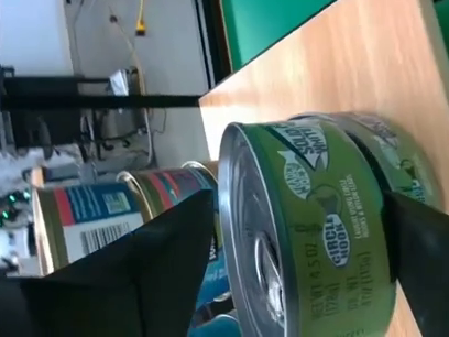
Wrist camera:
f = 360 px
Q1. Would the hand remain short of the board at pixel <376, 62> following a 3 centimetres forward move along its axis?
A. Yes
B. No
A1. A. Yes

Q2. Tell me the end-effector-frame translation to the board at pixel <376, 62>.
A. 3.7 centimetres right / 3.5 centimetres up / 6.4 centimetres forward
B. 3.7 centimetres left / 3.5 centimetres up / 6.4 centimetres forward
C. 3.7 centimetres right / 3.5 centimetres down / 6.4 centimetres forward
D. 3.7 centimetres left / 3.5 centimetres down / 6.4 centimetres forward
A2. A. 3.7 centimetres right / 3.5 centimetres up / 6.4 centimetres forward

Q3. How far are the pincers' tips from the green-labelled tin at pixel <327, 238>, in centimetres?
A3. 1.5 centimetres

